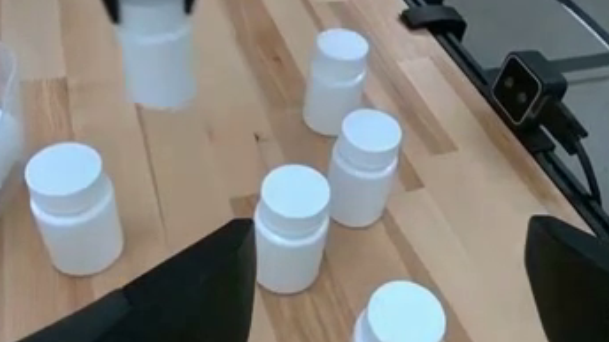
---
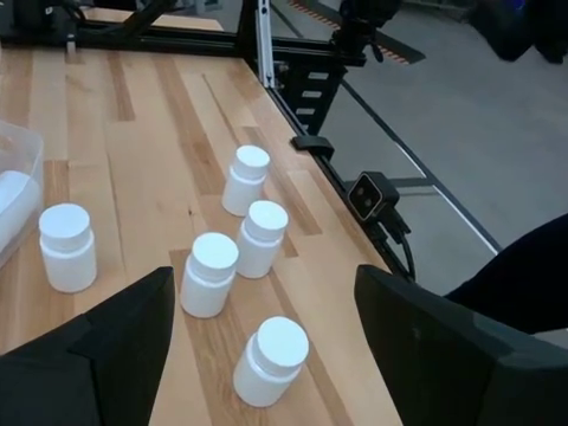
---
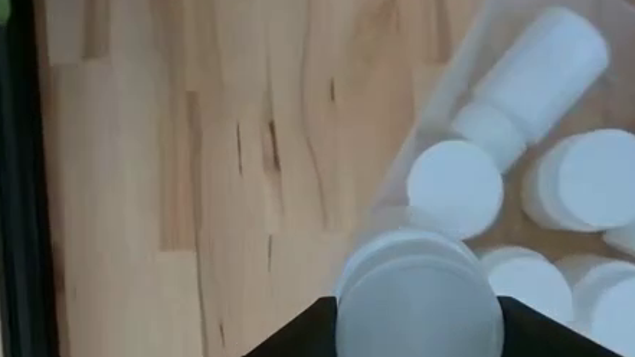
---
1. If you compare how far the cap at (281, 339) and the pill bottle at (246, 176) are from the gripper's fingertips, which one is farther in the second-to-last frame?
pill bottle
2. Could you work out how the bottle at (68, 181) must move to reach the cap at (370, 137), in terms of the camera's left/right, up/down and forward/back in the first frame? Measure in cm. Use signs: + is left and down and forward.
(-14.9, -2.2, 5.4)
